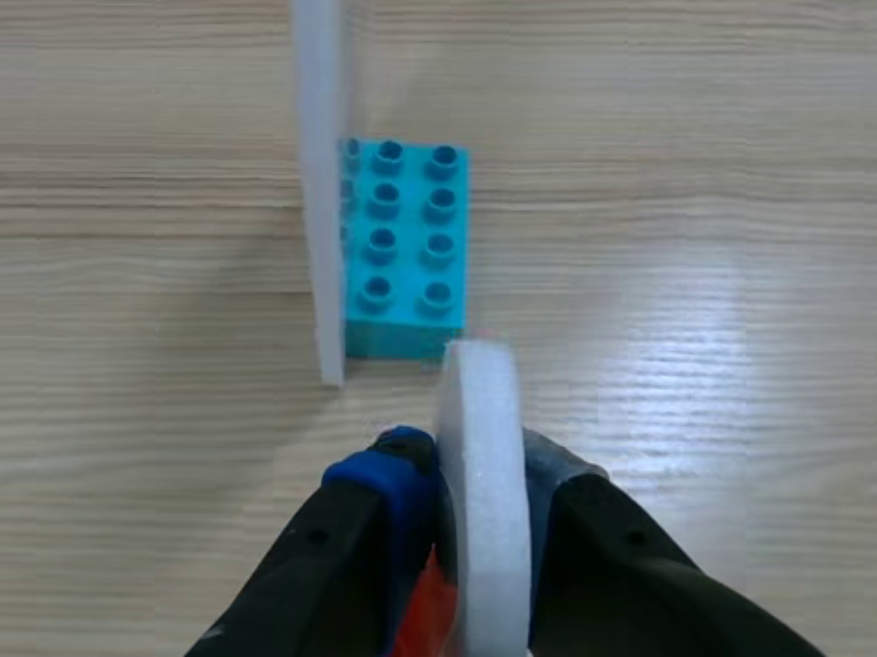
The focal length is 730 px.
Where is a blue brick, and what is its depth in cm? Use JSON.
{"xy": [405, 191], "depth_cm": 20.4}
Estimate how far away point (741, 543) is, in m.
0.189
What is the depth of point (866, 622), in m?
0.182
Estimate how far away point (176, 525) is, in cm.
18.9
